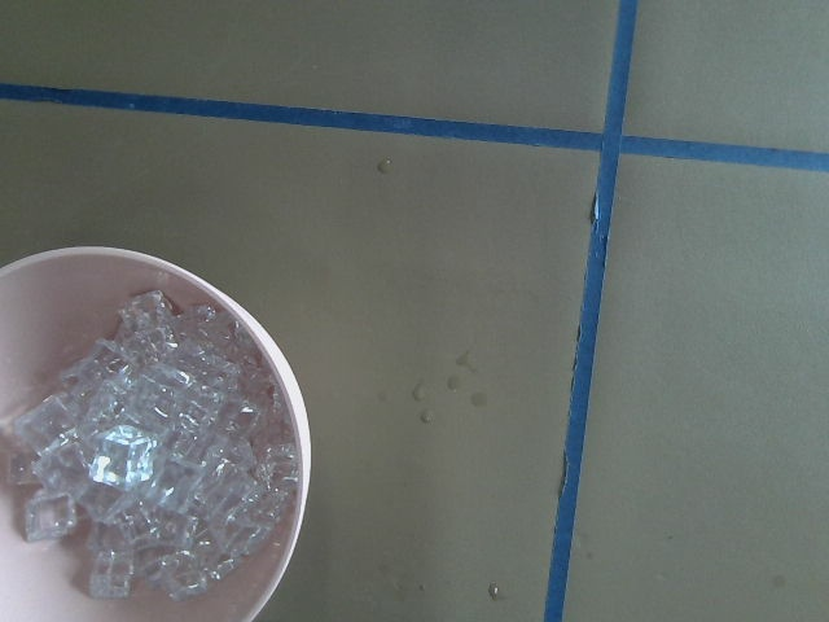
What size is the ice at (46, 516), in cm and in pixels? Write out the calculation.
Actual size ≈ 2.7 cm
Endpoints: (26, 516), (75, 516)
Apparent size = 75 - 26 = 49 px
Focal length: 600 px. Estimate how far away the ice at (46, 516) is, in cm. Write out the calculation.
Depth = focal length · actual size / apparent size = 600 · 2.7 / 49 = 33.1 cm
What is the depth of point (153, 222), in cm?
36.8
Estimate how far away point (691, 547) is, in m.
0.344
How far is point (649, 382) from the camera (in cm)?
34.4
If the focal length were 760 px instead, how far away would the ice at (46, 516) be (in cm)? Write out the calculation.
Depth = focal length · actual size / apparent size = 760 · 2.7 / 49 = 41.9 cm
